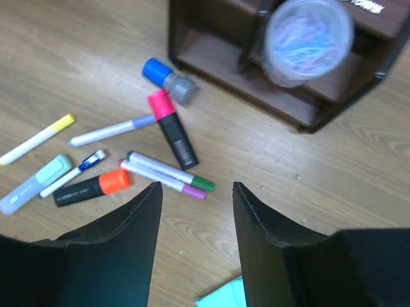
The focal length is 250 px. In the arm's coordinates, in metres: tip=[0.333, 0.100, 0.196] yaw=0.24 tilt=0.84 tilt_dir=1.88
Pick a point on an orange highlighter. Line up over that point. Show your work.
Orange highlighter: at (93, 186)
Spot straight below the gripper: (211, 165)
Error right in the image: about -0.154 m
Error up in the image: about -0.028 m
Image right, in the arm's axes = (cos(yaw), sin(yaw)) = (cos(0.24), sin(0.24)) = (0.971, 0.238)
Image up, in the arm's axes = (-sin(yaw), cos(yaw)) = (-0.238, 0.971)
Move = error right * image right + error up * image up = -0.154 * (0.971, 0.238) + (-0.028) * (-0.238, 0.971) = (-0.143, -0.064) m
Target = tip + move = (0.333, 0.100) + (-0.143, -0.064) = (0.190, 0.036) m
Distance to move = sqrt((-0.143)^2 + (-0.064)^2) = 0.157 m
Lined up already (within 0.02 m)? 0.157 >= 0.02, so no
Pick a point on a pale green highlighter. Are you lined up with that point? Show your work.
Pale green highlighter: at (35, 183)
Spot straight below the gripper: (211, 165)
Error right in the image: about -0.235 m
Error up in the image: about -0.024 m
Image right, in the arm's axes = (cos(yaw), sin(yaw)) = (cos(0.24), sin(0.24)) = (0.971, 0.238)
Image up, in the arm's axes = (-sin(yaw), cos(yaw)) = (-0.238, 0.971)
Move = error right * image right + error up * image up = -0.235 * (0.971, 0.238) + (-0.024) * (-0.238, 0.971) = (-0.222, -0.079) m
Target = tip + move = (0.333, 0.100) + (-0.222, -0.079) = (0.111, 0.021) m
Distance to move = sqrt((-0.222)^2 + (-0.079)^2) = 0.236 m
Lined up (within 0.02 m)? 0.236 >= 0.02, so no
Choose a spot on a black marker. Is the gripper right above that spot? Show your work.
Black marker: at (174, 136)
Spot straight below the gripper: (211, 165)
Error right in the image: about -0.045 m
Error up in the image: about 0.038 m
Image right, in the arm's axes = (cos(yaw), sin(yaw)) = (cos(0.24), sin(0.24)) = (0.971, 0.238)
Image up, in the arm's axes = (-sin(yaw), cos(yaw)) = (-0.238, 0.971)
Move = error right * image right + error up * image up = -0.045 * (0.971, 0.238) + 0.038 * (-0.238, 0.971) = (-0.053, 0.026) m
Target = tip + move = (0.333, 0.100) + (-0.053, 0.026) = (0.280, 0.126) m
Distance to move = sqrt((-0.053)^2 + 0.026^2) = 0.059 m
Lined up (within 0.02 m)? 0.059 >= 0.02, so no
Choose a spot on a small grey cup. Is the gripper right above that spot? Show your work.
Small grey cup: at (307, 38)
Spot straight below the gripper: (211, 165)
Error right in the image: about 0.083 m
Error up in the image: about 0.108 m
Image right, in the arm's axes = (cos(yaw), sin(yaw)) = (cos(0.24), sin(0.24)) = (0.971, 0.238)
Image up, in the arm's axes = (-sin(yaw), cos(yaw)) = (-0.238, 0.971)
Move = error right * image right + error up * image up = 0.083 * (0.971, 0.238) + 0.108 * (-0.238, 0.971) = (0.055, 0.125) m
Target = tip + move = (0.333, 0.100) + (0.055, 0.125) = (0.388, 0.225) m
Distance to move = sqrt(0.055^2 + 0.125^2) = 0.137 m
Lined up (within 0.02 m)? 0.137 >= 0.02, so no
